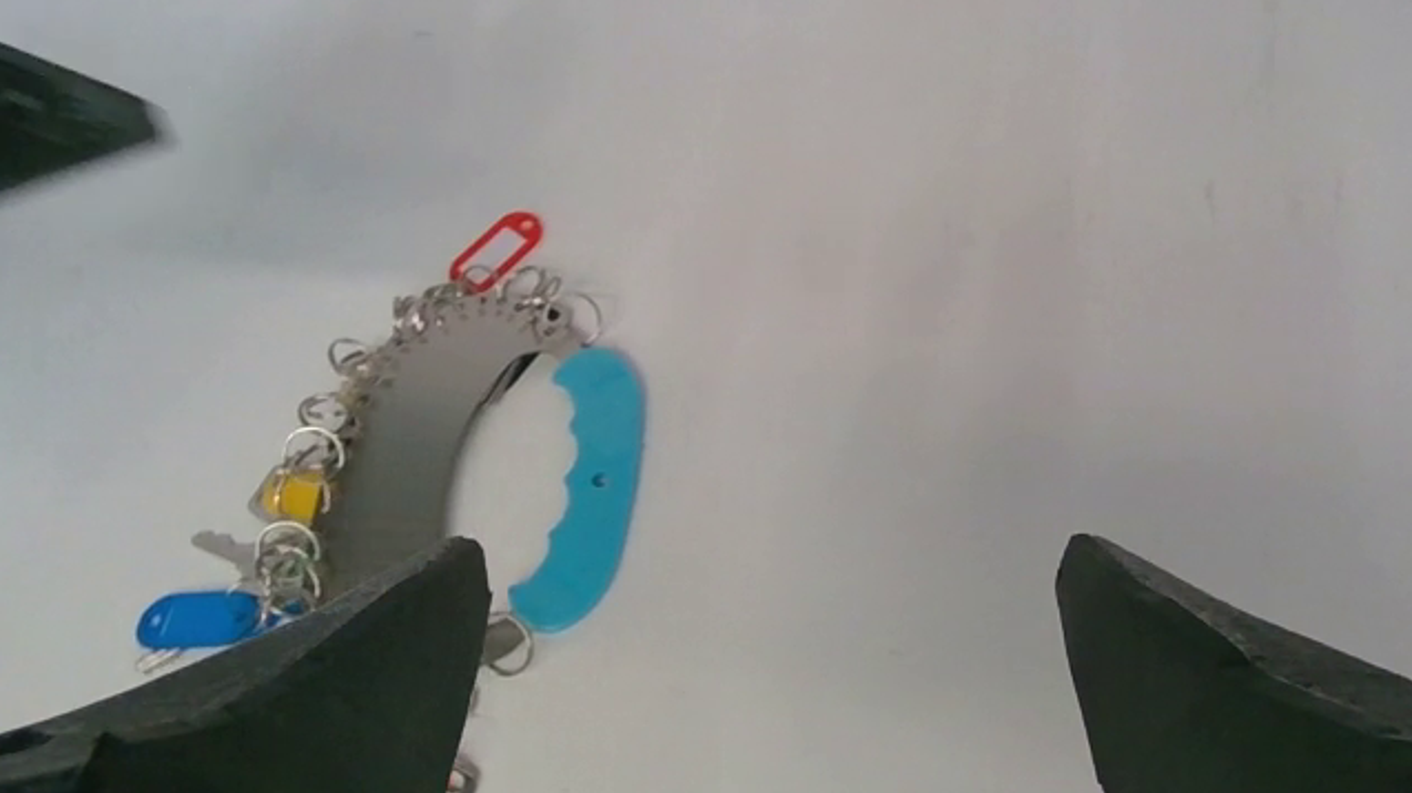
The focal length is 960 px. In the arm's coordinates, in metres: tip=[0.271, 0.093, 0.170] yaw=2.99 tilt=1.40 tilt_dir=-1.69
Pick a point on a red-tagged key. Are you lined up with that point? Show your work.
Red-tagged key: at (522, 222)
Where the gripper would land if it went straight down: (862, 759)
Gap right in the picture: about -0.145 m
Gap up in the picture: about 0.241 m
Picture right, in the arm's axes = (cos(yaw), sin(yaw)) = (cos(2.99), sin(2.99)) = (-0.989, 0.151)
Picture up, in the arm's axes = (-sin(yaw), cos(yaw)) = (-0.151, -0.989)
Move = gap right * picture right + gap up * picture up = -0.145 * (-0.989, 0.151) + 0.241 * (-0.151, -0.989) = (0.107, -0.260) m
Target = tip + move = (0.271, 0.093) + (0.107, -0.260) = (0.378, -0.167) m
Distance to move = sqrt(0.107^2 + (-0.260)^2) = 0.281 m
Lined up (within 0.02 m)? 0.281 >= 0.02, so no
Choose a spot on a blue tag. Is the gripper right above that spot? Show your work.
Blue tag: at (202, 619)
Where the gripper would land if it went straight down: (862, 759)
Gap right in the picture: about -0.243 m
Gap up in the picture: about 0.057 m
Picture right, in the arm's axes = (cos(yaw), sin(yaw)) = (cos(2.99), sin(2.99)) = (-0.989, 0.151)
Picture up, in the arm's axes = (-sin(yaw), cos(yaw)) = (-0.151, -0.989)
Move = gap right * picture right + gap up * picture up = -0.243 * (-0.989, 0.151) + 0.057 * (-0.151, -0.989) = (0.232, -0.093) m
Target = tip + move = (0.271, 0.093) + (0.232, -0.093) = (0.503, 0.000) m
Distance to move = sqrt(0.232^2 + (-0.093)^2) = 0.250 m
Lined up (within 0.02 m)? 0.250 >= 0.02, so no
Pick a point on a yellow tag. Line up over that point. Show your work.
Yellow tag: at (293, 497)
Where the gripper would land if it went straight down: (862, 759)
Gap right in the picture: about -0.220 m
Gap up in the picture: about 0.106 m
Picture right, in the arm's axes = (cos(yaw), sin(yaw)) = (cos(2.99), sin(2.99)) = (-0.989, 0.151)
Picture up, in the arm's axes = (-sin(yaw), cos(yaw)) = (-0.151, -0.989)
Move = gap right * picture right + gap up * picture up = -0.220 * (-0.989, 0.151) + 0.106 * (-0.151, -0.989) = (0.202, -0.138) m
Target = tip + move = (0.271, 0.093) + (0.202, -0.138) = (0.473, -0.045) m
Distance to move = sqrt(0.202^2 + (-0.138)^2) = 0.245 m
Lined up already (within 0.02 m)? 0.245 >= 0.02, so no
